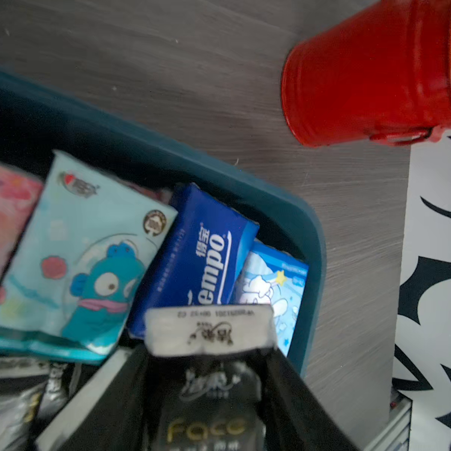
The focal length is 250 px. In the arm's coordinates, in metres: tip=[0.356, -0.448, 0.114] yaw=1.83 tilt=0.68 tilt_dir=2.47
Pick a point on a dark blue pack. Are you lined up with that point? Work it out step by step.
Dark blue pack: at (191, 276)
Where the gripper would land if lowered straight down: (200, 360)
Gap right in the picture ≈ 0.013 m (as if seen from straight overhead; perspective puts the point's pixel left of the landing spot)
Gap up in the picture ≈ 0.021 m
Picture right, in the arm's axes = (cos(yaw), sin(yaw)) = (cos(1.83), sin(1.83)) = (-0.256, 0.967)
Picture up, in the arm's axes = (-sin(yaw), cos(yaw)) = (-0.967, -0.256)
Move = gap right * picture right + gap up * picture up = 0.013 * (-0.256, 0.967) + 0.021 * (-0.967, -0.256) = (-0.024, 0.007) m
New position = tip + move = (0.356, -0.448) + (-0.024, 0.007) = (0.332, -0.441) m
Distance to move = sqrt((-0.024)^2 + 0.007^2) = 0.025 m
Lined up (within 0.02 m)? 0.025 >= 0.02, so no
